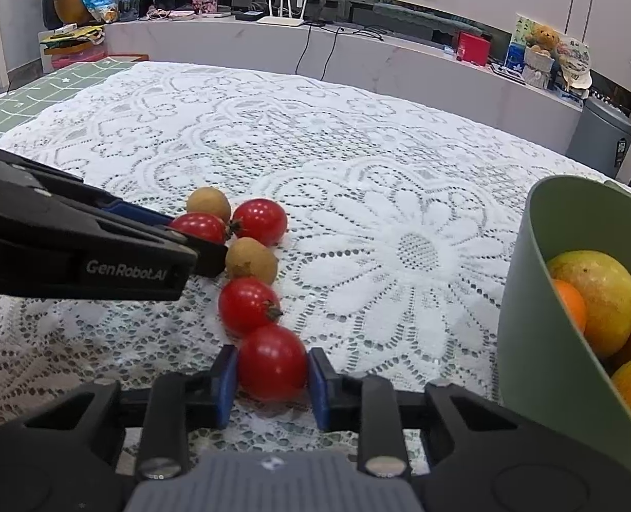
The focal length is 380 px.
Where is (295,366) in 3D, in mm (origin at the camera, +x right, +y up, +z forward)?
(-7, -39, 134)

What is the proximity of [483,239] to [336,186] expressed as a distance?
11.7 centimetres

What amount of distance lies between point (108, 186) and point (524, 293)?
275mm

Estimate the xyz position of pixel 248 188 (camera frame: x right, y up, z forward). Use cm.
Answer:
(-4.8, 4.9, 27.4)

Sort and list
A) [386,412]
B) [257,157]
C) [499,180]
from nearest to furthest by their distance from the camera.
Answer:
1. [386,412]
2. [257,157]
3. [499,180]

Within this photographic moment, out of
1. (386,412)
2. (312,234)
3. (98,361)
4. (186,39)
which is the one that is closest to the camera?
(386,412)

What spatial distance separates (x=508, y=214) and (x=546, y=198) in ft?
0.436

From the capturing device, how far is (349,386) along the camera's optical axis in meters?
0.106

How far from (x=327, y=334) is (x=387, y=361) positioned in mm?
33

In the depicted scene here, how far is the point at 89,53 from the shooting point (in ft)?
5.370

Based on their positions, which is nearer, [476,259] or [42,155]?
[476,259]

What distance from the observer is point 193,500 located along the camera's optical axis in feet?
0.142

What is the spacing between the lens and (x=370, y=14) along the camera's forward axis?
62.57 inches

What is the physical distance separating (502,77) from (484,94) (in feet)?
0.386

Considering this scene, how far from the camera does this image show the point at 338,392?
0.347ft

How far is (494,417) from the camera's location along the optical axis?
0.074 metres

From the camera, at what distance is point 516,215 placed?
30.1 centimetres

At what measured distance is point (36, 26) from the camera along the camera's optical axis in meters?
1.794

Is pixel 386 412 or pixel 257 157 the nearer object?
pixel 386 412

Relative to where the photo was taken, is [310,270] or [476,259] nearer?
[310,270]

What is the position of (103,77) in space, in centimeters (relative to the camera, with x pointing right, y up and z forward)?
(-31.5, 27.7, 47.7)

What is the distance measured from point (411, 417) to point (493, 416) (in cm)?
2.1

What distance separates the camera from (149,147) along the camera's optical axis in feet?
1.020
